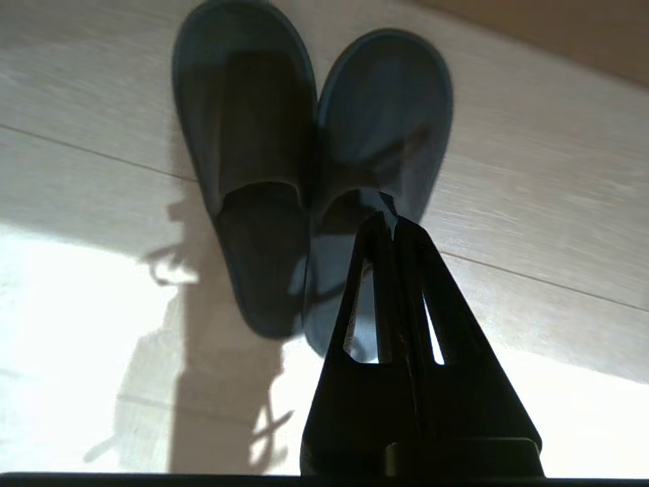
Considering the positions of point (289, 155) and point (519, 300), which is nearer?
point (289, 155)

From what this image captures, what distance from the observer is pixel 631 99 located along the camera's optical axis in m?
0.371

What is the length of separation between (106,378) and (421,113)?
345mm

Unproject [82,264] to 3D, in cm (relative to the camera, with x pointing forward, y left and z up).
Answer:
(37.3, 19.8, -1.7)

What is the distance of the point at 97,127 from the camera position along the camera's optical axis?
36.0 cm

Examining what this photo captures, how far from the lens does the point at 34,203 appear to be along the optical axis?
0.366m

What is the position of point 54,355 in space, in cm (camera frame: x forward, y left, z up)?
(38.2, 22.6, -9.4)

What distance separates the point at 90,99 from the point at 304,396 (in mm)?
303

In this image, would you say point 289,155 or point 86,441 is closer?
point 289,155

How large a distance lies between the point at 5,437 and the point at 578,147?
55.8 cm

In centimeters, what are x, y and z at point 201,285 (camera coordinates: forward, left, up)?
(37.9, 10.4, -3.6)

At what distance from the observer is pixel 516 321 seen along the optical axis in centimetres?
39.3

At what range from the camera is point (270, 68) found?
331 millimetres

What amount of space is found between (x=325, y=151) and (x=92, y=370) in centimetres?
27.0

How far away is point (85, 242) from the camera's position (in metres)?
0.371

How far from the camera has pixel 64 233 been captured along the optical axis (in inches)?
14.55

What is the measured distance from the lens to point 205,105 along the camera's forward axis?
337 millimetres

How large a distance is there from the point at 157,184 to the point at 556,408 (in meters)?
0.418

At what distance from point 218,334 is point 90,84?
0.737 feet

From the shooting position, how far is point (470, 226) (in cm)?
38.1
